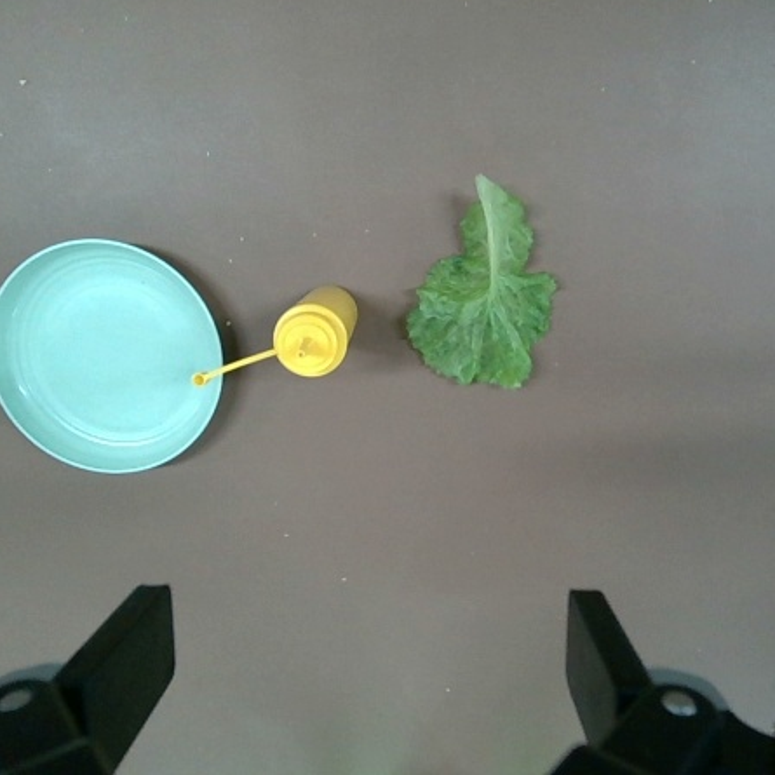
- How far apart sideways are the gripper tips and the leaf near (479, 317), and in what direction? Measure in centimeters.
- right: 6.2 cm
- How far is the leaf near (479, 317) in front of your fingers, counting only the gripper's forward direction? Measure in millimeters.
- 394 mm
